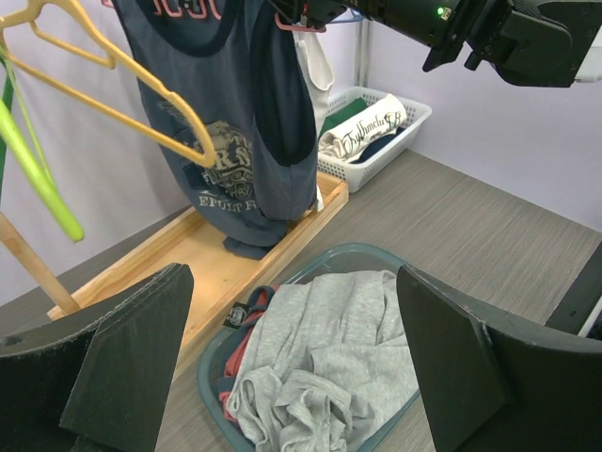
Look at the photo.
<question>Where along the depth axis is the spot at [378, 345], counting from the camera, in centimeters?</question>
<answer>approx. 45.0 centimeters</answer>
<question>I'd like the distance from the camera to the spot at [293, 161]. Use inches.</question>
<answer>approx. 19.7 inches</answer>
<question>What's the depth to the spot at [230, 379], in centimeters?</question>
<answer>approx. 45.5 centimeters</answer>
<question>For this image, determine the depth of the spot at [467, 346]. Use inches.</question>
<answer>approx. 3.5 inches</answer>
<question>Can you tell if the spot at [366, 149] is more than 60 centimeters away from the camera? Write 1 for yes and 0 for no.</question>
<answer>1</answer>
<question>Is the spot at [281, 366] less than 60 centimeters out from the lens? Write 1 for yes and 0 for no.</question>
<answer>1</answer>
